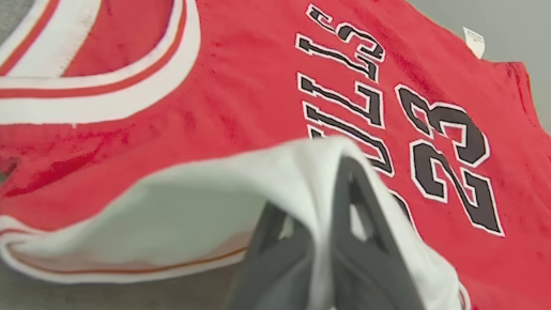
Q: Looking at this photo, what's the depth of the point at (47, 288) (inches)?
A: Around 6.8 in
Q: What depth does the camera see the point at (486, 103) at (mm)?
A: Around 418 mm
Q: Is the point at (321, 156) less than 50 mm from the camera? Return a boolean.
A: False
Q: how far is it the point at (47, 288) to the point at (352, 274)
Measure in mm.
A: Around 128 mm
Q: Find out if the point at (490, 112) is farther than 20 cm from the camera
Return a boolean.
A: True
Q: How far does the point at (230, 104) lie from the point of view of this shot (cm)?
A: Around 24.3 cm
